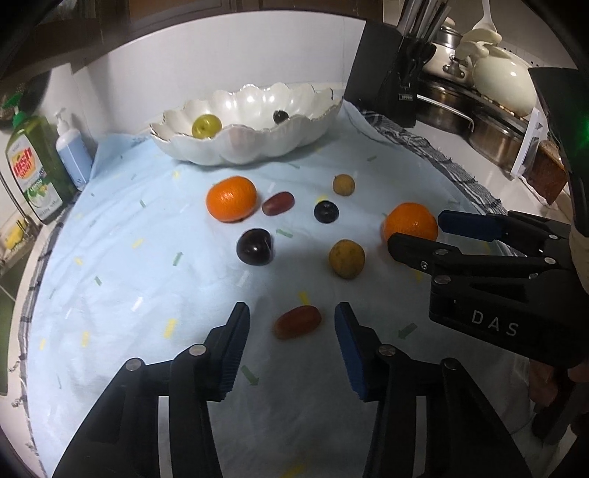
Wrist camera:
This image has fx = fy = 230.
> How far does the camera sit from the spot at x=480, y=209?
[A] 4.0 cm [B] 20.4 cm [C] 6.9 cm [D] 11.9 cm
[B]
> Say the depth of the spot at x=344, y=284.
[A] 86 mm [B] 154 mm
[B]
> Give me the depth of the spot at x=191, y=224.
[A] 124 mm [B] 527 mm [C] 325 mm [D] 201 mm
[D]
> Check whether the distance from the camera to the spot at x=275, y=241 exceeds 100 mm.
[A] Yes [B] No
[A]
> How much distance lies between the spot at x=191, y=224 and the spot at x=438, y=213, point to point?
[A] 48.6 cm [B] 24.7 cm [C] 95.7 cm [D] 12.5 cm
[B]
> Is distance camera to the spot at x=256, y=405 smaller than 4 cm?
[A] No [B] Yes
[A]
